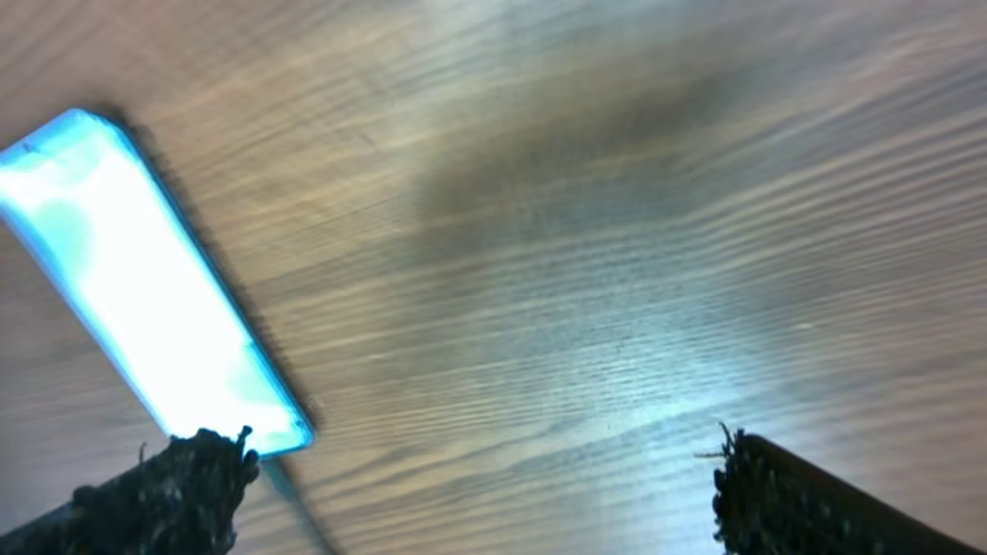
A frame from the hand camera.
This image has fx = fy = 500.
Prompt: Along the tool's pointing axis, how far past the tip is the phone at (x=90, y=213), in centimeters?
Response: 11.7 cm.

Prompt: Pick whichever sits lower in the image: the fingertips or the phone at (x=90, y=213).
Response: The fingertips.

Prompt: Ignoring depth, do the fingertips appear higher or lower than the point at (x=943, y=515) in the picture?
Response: Higher.

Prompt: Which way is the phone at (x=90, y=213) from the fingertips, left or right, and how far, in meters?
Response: Left 0.160 m.

